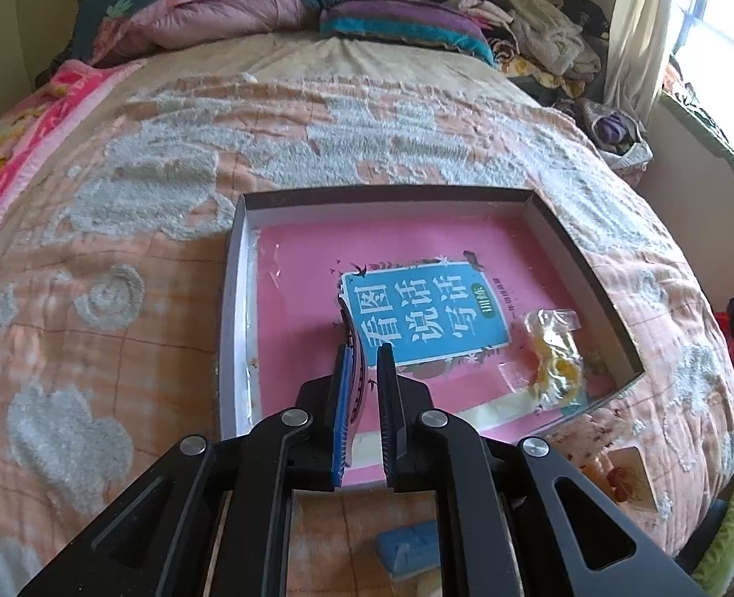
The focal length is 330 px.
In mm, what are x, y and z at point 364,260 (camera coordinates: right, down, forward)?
(-2, -32, 271)

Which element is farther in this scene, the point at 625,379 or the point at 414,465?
the point at 625,379

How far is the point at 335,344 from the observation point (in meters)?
0.225

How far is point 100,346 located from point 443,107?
607mm

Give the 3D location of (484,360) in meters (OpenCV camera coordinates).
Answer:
(0.087, 0.047, 0.229)

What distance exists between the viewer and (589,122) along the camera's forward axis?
41.82 inches

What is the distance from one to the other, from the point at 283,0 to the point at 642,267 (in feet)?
4.017

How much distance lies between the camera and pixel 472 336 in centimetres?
23.8

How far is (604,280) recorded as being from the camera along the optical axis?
0.965ft

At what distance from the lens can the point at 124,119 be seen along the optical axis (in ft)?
1.274

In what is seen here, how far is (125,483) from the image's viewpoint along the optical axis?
5.53 inches

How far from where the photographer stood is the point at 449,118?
478mm

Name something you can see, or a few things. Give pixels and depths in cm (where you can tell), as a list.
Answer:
- pink book (309,268): 25.9 cm
- small card (629,475)
- shallow box (574,256): 27.1 cm
- mauve hair clip (355,347)

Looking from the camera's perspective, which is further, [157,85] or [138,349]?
[157,85]

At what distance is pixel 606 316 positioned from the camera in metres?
0.236

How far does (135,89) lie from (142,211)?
1.838 ft

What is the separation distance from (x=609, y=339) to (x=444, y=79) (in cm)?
68.2

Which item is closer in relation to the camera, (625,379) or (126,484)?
(126,484)
